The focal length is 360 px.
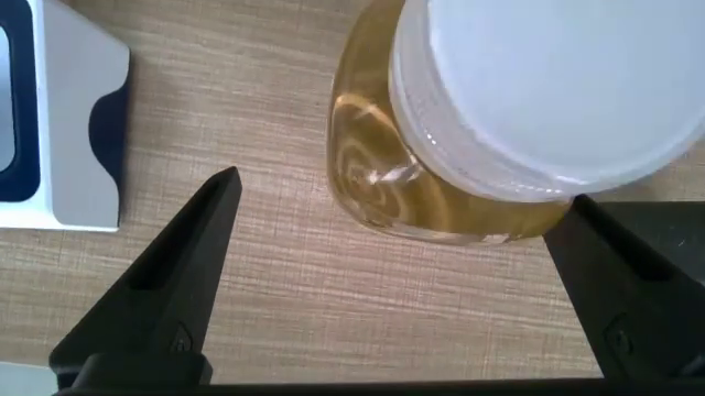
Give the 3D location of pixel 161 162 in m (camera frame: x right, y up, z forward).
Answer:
(-0.114, 0.020, 0.215)

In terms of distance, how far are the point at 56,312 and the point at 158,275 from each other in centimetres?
18.5

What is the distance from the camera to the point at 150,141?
21.5 cm

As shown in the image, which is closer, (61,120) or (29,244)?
(61,120)

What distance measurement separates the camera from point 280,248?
0.22 m

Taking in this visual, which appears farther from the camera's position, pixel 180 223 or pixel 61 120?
pixel 61 120

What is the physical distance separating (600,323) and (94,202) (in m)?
0.22

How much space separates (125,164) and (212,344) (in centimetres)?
11.9

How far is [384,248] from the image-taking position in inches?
8.68

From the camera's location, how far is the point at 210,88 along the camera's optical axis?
0.717ft

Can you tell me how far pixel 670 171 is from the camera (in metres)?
0.24

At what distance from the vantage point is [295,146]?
21.9 cm

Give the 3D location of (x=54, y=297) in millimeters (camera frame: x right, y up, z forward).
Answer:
(-172, -59, 207)

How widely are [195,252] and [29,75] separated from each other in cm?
13.5

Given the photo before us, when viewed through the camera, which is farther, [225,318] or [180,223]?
[225,318]

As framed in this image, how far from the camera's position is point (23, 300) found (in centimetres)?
20.6

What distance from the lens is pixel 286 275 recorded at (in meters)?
0.21

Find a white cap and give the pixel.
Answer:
(540, 88)
